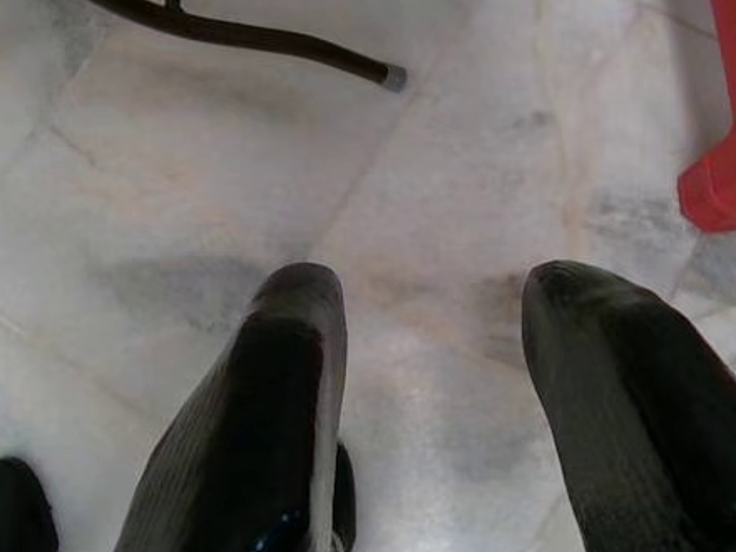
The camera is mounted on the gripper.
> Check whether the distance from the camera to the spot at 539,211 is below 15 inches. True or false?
false
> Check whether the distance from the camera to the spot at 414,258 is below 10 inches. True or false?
false
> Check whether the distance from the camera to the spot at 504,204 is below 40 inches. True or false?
true
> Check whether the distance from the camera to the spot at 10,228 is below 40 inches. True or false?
true
